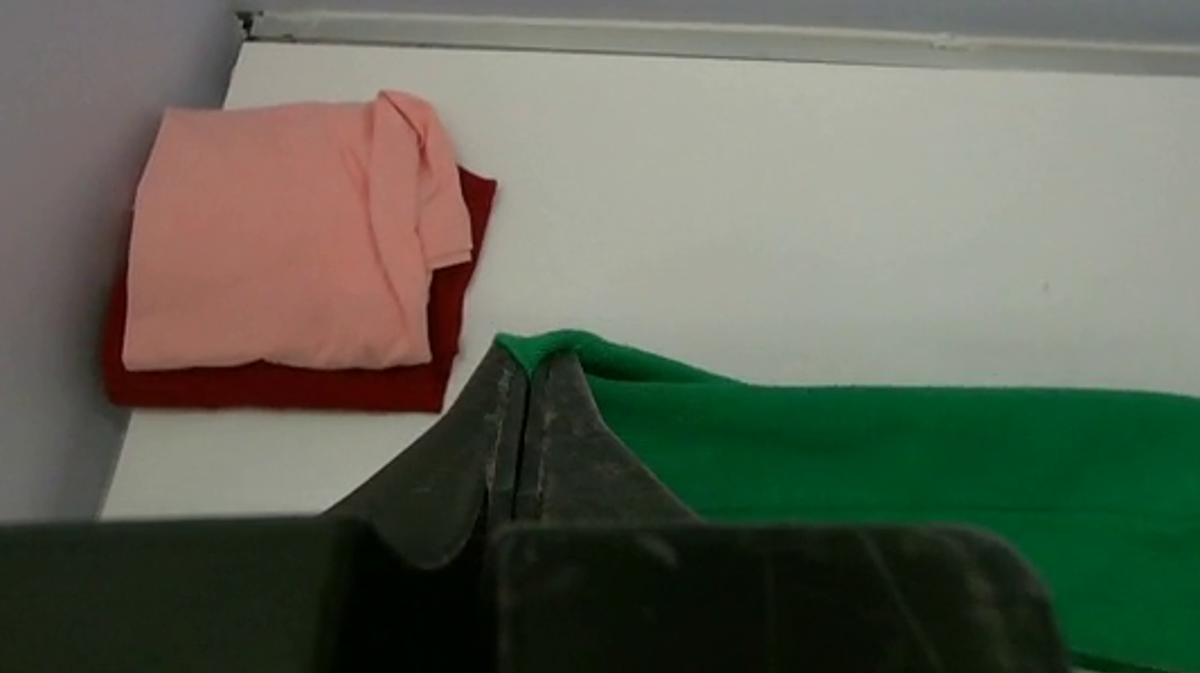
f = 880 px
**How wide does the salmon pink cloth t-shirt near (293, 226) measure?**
approximately 0.231 m

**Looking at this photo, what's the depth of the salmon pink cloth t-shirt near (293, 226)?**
approximately 0.617 m

